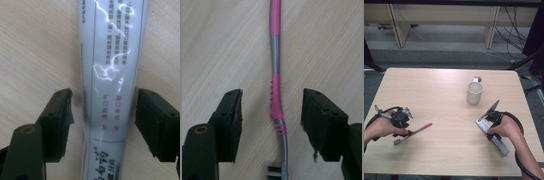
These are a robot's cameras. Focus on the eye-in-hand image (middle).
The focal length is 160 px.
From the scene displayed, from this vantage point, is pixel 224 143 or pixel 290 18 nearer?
pixel 224 143

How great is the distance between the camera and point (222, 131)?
2.72 inches

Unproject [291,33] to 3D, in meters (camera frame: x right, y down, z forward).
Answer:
(0.017, -0.049, 0.141)

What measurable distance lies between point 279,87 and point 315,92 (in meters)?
0.047

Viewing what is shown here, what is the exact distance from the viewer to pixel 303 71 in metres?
0.142

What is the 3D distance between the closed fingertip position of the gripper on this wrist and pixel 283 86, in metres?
0.030

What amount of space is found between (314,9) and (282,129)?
107 millimetres

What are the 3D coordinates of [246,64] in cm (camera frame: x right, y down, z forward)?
(-2.2, -2.2, 13.8)

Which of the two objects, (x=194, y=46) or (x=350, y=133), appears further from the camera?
(x=194, y=46)

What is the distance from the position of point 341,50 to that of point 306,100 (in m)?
0.075

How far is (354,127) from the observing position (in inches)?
2.81

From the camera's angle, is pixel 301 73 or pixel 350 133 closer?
pixel 350 133

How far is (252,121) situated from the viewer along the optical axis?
138 mm

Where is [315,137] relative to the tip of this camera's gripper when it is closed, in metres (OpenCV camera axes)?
(0.021, 0.018, -0.028)

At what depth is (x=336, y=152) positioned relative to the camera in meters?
0.076

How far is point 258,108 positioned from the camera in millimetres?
138

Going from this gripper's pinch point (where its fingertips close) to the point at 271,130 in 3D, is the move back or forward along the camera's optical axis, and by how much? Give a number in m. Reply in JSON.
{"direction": "forward", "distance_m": 0.026}

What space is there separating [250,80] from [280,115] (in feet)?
0.127

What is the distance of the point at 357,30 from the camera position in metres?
0.147

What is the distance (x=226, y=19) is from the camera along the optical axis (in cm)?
13.7

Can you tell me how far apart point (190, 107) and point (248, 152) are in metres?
0.063

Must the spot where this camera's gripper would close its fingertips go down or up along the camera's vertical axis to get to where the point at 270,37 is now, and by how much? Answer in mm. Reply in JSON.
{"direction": "up", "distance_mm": 52}

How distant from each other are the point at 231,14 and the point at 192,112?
9.1 cm

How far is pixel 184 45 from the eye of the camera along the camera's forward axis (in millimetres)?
134

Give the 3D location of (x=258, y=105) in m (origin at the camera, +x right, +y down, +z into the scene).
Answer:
(-0.012, 0.013, 0.138)
